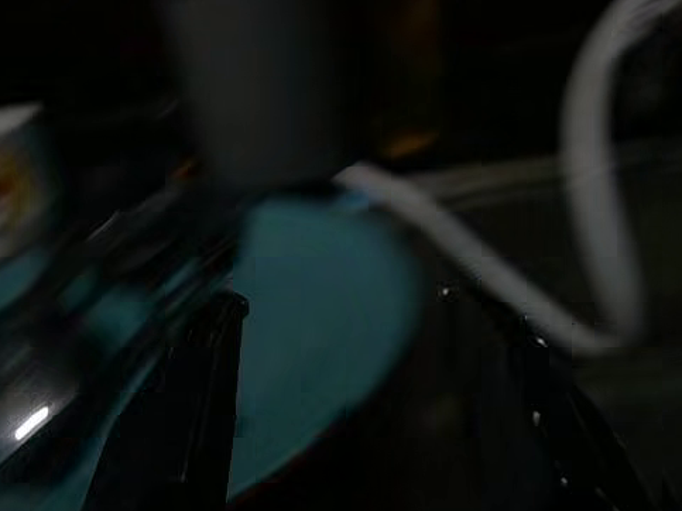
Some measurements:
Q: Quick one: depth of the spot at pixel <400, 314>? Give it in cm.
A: 20.4 cm or so.
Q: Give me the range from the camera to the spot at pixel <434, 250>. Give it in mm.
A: Close to 411 mm.
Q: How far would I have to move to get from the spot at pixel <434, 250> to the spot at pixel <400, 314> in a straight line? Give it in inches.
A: About 8.4 in.
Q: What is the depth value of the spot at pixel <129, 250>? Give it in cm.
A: Roughly 28.2 cm from the viewpoint.
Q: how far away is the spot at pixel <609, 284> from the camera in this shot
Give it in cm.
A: About 27.7 cm from the camera.
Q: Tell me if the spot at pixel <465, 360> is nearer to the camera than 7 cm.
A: Nope
